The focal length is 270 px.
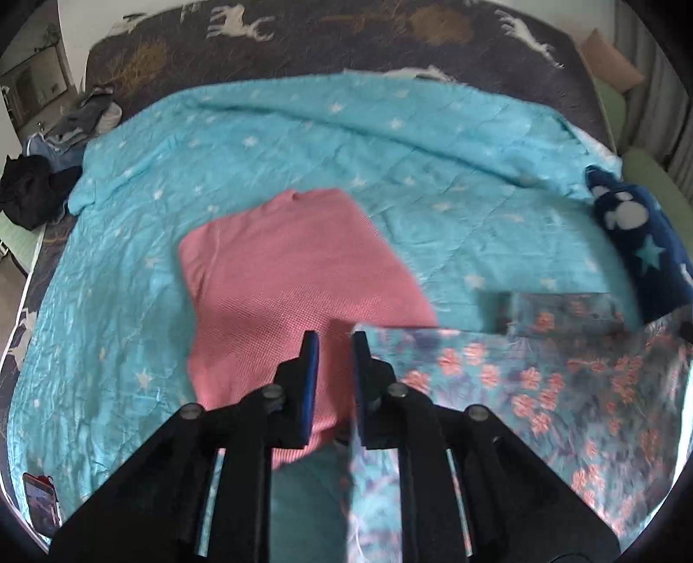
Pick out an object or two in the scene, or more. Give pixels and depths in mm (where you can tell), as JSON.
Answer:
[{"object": "fleece", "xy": [640, 251]}, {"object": "floral garment", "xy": [541, 389], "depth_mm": 151}, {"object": "phone", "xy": [41, 502]}, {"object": "turquoise star quilt", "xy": [302, 143], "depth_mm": 442}]

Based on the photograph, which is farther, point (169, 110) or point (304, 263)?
point (169, 110)

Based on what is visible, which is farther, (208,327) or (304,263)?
(304,263)

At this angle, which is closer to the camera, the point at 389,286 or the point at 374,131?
the point at 389,286

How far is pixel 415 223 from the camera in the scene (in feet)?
0.884

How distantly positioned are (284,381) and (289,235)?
165 mm

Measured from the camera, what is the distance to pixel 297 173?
42.5 cm

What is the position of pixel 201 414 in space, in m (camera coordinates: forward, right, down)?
(0.066, -0.041, 0.042)

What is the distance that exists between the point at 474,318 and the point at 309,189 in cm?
31.2

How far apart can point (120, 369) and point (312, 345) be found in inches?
11.45

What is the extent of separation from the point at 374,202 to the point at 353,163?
0.519ft

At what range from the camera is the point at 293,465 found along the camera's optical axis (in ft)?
0.466

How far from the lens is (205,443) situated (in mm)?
62

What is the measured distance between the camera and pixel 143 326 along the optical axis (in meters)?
0.247

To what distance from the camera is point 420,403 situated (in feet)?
0.235

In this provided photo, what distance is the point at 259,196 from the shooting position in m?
0.400

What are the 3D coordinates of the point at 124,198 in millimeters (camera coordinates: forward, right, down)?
(435, -469, -170)

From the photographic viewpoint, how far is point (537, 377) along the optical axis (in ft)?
0.517
